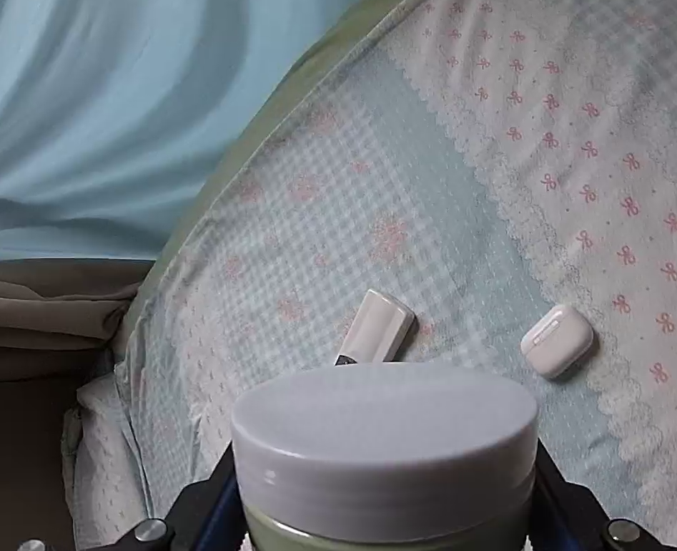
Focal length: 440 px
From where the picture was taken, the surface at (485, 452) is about six centimetres away.
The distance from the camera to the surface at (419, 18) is forty-six centimetres.
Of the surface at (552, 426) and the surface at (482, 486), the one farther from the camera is the surface at (552, 426).
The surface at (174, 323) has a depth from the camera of seventy-eight centimetres.
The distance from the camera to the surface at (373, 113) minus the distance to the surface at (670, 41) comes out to twenty-four centimetres.
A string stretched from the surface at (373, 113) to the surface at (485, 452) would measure forty-nine centimetres.
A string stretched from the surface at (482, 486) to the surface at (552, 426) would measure thirty centimetres.
